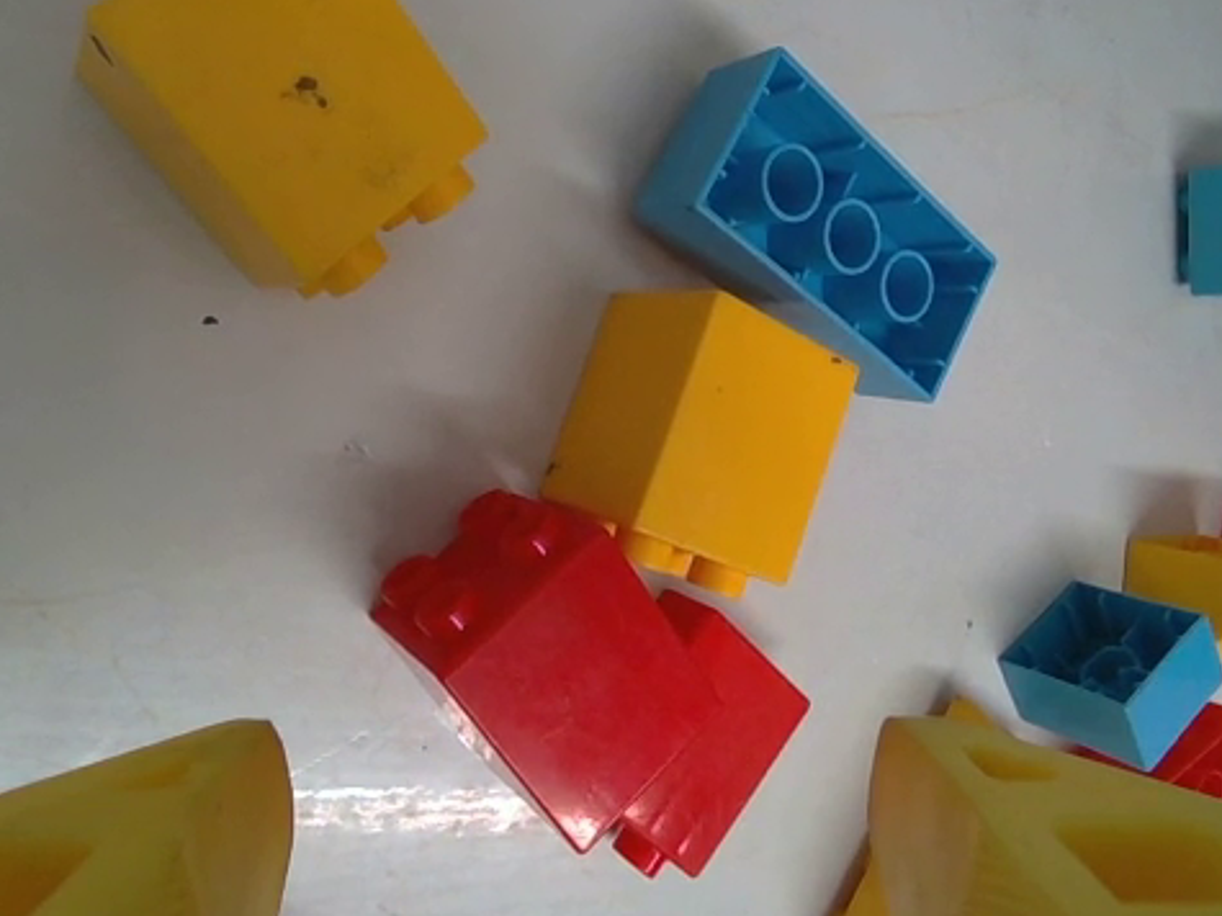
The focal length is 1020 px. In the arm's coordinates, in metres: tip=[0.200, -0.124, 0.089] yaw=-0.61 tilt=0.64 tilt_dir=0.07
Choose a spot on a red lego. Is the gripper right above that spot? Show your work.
Red lego: at (528, 616)
Spot straight below the gripper: (336, 595)
Error right in the image ~ 0.017 m
Error up in the image ~ 0.001 m
Image right, in the arm's axes = (cos(yaw), sin(yaw)) = (cos(-0.61), sin(-0.61)) = (0.820, -0.573)
Image up, in the arm's axes = (-sin(yaw), cos(yaw)) = (0.573, 0.820)
Move = error right * image right + error up * image up = 0.017 * (0.820, -0.573) + 0.001 * (0.573, 0.820) = (0.015, -0.009) m
Target = tip + move = (0.200, -0.124) + (0.015, -0.009) = (0.215, -0.133) m
Length of the move = sqrt(0.015**2 + (-0.009)**2) = 0.017 m
Lined up (within 0.02 m)? 0.017 < 0.02, so yes
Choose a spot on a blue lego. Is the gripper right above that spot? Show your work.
Blue lego: at (770, 183)
Spot straight below the gripper: (336, 595)
Error right in the image ~ 0.073 m
Error up in the image ~ 0.066 m
Image right, in the arm's axes = (cos(yaw), sin(yaw)) = (cos(-0.61), sin(-0.61)) = (0.820, -0.573)
Image up, in the arm's axes = (-sin(yaw), cos(yaw)) = (0.573, 0.820)
Move = error right * image right + error up * image up = 0.073 * (0.820, -0.573) + 0.066 * (0.573, 0.820) = (0.098, 0.012) m
Target = tip + move = (0.200, -0.124) + (0.098, 0.012) = (0.298, -0.112) m
Length of the move = sqrt(0.098**2 + 0.012**2) = 0.099 m
Lined up (within 0.02 m)? 0.099 >= 0.02, so no
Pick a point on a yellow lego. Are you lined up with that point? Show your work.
Yellow lego: at (261, 60)
Spot straight below the gripper: (336, 595)
Error right in the image ~ -0.017 m
Error up in the image ~ 0.073 m
Image right, in the arm's axes = (cos(yaw), sin(yaw)) = (cos(-0.61), sin(-0.61)) = (0.820, -0.573)
Image up, in the arm's axes = (-sin(yaw), cos(yaw)) = (0.573, 0.820)
Move = error right * image right + error up * image up = -0.017 * (0.820, -0.573) + 0.073 * (0.573, 0.820) = (0.028, 0.070) m
Target = tip + move = (0.200, -0.124) + (0.028, 0.070) = (0.228, -0.054) m
Length of the move = sqrt(0.028**2 + 0.070**2) = 0.075 m
Lined up (within 0.02 m)? 0.075 >= 0.02, so no
